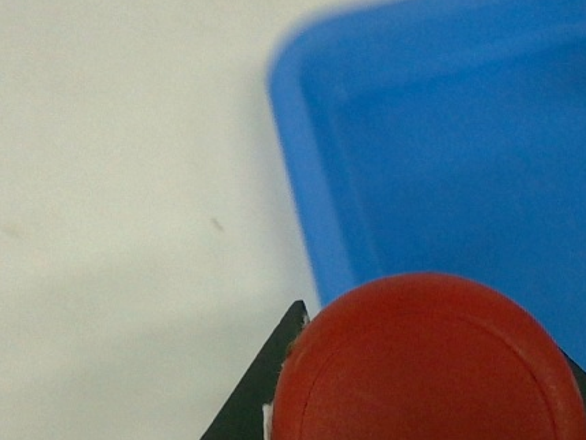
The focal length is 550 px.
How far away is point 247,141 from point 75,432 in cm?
12.8

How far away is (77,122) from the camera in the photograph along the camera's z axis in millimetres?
264

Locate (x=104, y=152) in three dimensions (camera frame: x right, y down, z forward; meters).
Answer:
(-0.083, -0.030, 0.254)

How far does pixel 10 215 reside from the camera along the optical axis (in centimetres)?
24.8

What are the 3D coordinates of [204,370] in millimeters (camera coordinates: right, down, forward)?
(-32, 55, 209)

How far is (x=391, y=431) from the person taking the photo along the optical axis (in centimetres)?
6.3

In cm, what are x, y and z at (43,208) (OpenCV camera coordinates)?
(-10.5, -0.5, 24.7)

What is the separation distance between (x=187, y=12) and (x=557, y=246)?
0.21 meters

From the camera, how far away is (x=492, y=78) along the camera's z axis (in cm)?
23.5

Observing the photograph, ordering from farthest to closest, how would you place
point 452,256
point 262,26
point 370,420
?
1. point 262,26
2. point 452,256
3. point 370,420

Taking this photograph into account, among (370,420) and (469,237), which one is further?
(469,237)

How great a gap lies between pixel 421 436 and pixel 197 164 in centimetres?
19.5

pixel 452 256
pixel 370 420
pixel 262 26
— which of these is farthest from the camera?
pixel 262 26

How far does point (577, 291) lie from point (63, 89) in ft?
0.80

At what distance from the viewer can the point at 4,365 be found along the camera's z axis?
223 mm

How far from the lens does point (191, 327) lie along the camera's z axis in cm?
21.5

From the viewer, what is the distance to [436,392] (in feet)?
0.21

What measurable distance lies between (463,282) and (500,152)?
0.557 ft

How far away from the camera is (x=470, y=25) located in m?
0.24

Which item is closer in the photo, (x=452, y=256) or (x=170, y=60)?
(x=452, y=256)

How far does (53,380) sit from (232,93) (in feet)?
0.45

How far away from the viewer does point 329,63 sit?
0.24 m

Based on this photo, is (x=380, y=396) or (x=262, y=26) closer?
(x=380, y=396)
